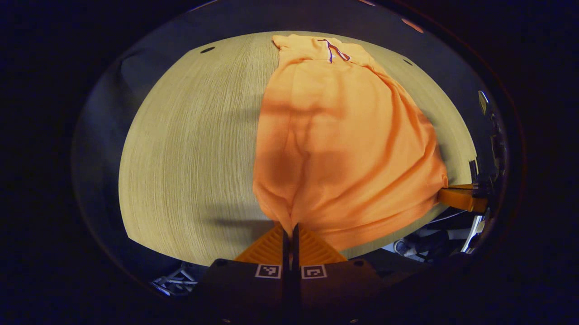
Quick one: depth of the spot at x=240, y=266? about 6.2 centimeters
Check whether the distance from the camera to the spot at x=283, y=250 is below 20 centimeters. yes
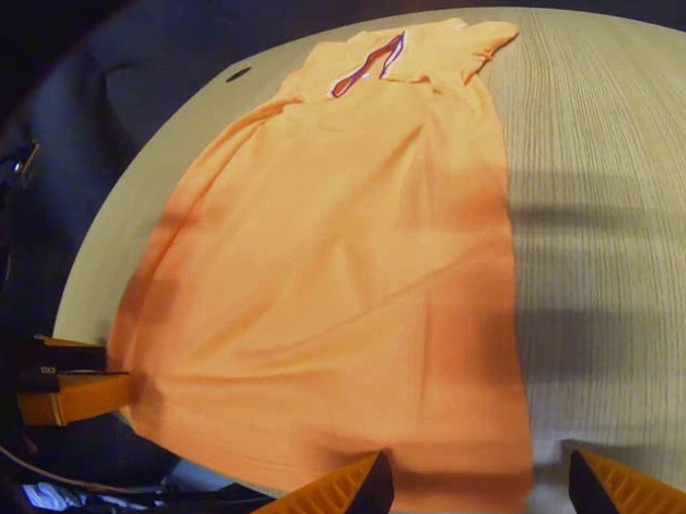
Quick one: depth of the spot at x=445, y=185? about 19.6 centimeters
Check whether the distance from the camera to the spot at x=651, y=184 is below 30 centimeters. yes
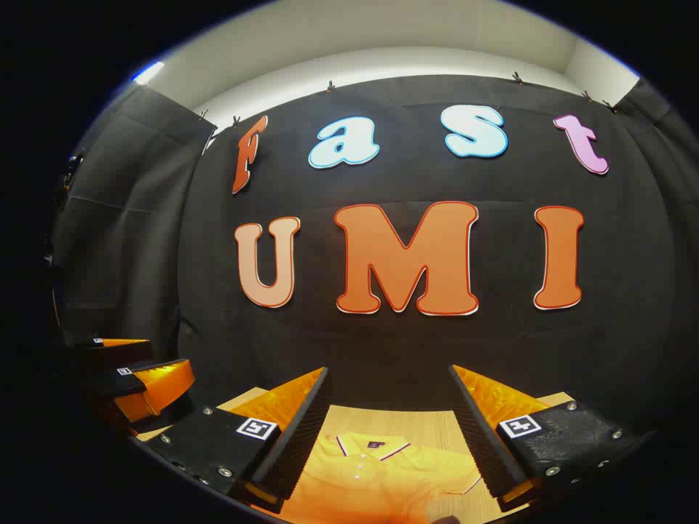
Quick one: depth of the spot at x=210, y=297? about 73.1 centimeters
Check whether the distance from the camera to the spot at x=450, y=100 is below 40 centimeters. no
